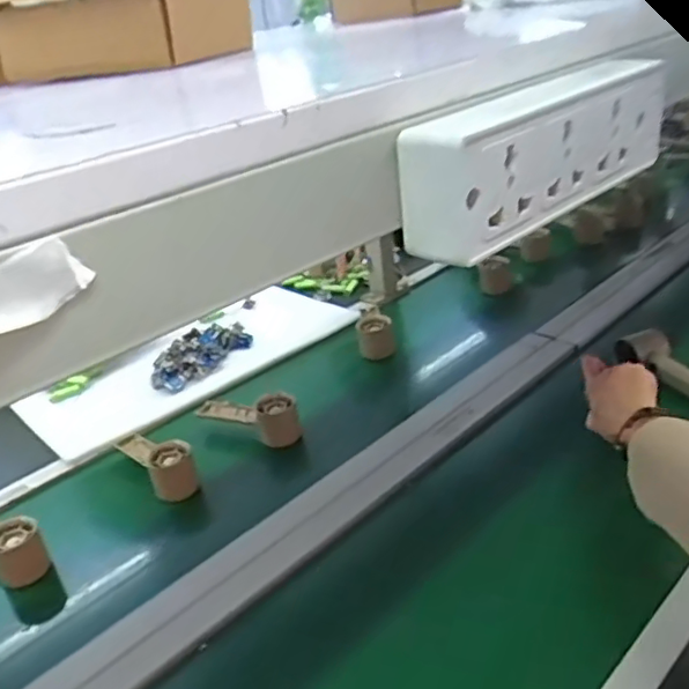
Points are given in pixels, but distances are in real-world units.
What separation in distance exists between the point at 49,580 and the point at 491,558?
0.50 meters

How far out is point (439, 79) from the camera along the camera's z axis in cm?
27.4

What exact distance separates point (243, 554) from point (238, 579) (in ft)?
0.11

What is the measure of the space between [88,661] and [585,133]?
610mm

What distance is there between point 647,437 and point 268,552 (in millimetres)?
407

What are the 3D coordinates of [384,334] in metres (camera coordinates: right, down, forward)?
(0.063, -0.016, 1.110)

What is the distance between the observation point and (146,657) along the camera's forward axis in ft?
2.14

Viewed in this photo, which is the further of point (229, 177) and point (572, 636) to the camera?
point (572, 636)

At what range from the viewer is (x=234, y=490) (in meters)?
0.90

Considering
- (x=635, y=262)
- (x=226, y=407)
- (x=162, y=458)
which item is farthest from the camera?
(x=635, y=262)

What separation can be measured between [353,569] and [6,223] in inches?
25.44

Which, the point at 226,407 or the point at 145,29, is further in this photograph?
the point at 226,407

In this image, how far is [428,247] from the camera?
271 millimetres

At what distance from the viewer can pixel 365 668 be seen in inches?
26.15

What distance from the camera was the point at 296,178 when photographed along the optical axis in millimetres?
235

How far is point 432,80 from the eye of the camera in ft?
0.89

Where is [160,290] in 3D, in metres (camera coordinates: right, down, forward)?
(-0.055, -0.016, 0.211)

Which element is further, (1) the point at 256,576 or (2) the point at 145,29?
(1) the point at 256,576

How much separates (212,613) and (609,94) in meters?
0.60

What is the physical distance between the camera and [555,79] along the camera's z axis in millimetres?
325

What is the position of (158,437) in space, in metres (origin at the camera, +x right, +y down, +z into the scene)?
(-0.268, 0.134, 1.015)

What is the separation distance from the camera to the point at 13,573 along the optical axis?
2.552 ft

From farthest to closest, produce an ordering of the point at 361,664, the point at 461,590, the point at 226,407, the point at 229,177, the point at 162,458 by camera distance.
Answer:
1. the point at 226,407
2. the point at 162,458
3. the point at 461,590
4. the point at 361,664
5. the point at 229,177
